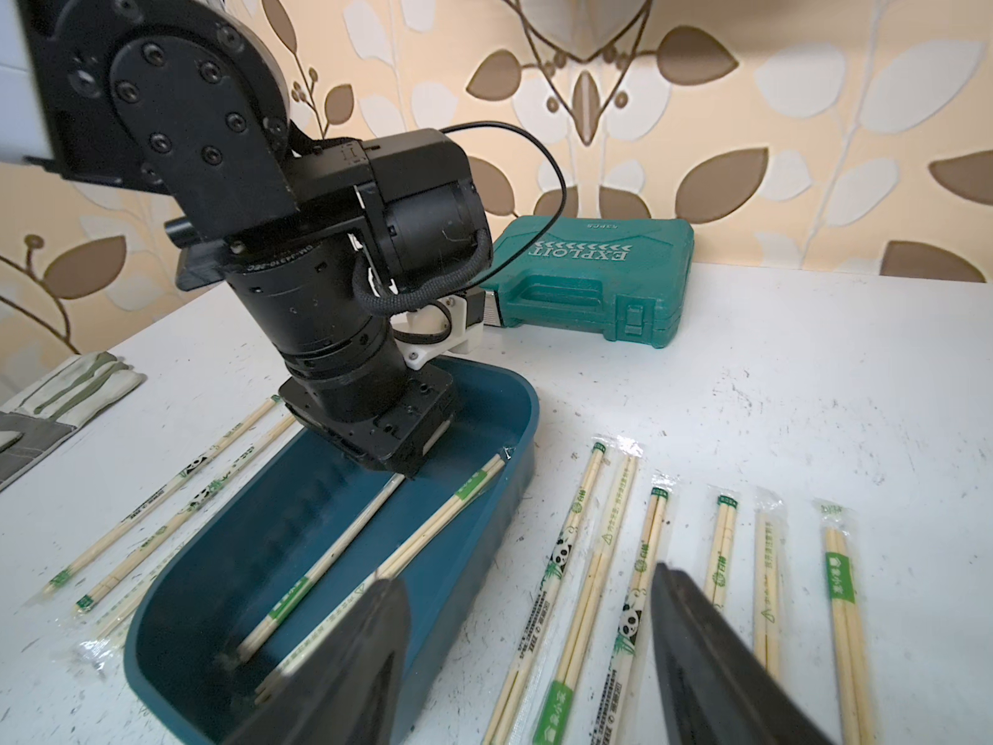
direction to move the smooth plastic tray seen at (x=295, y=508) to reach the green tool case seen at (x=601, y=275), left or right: right
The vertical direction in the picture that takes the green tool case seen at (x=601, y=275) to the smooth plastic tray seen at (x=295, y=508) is down.
